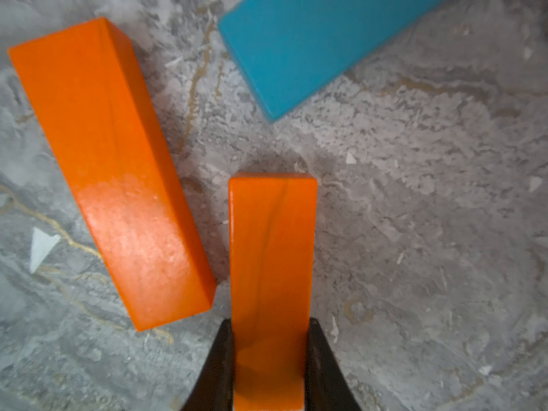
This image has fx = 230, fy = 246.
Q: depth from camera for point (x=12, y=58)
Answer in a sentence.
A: It's about 6.3 centimeters away.
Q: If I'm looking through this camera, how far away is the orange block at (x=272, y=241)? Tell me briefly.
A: Roughly 7.6 centimeters from the viewpoint.
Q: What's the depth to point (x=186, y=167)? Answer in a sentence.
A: It's 8.5 centimeters away.
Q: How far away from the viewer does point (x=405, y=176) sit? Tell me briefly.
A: Approximately 9.1 centimeters.
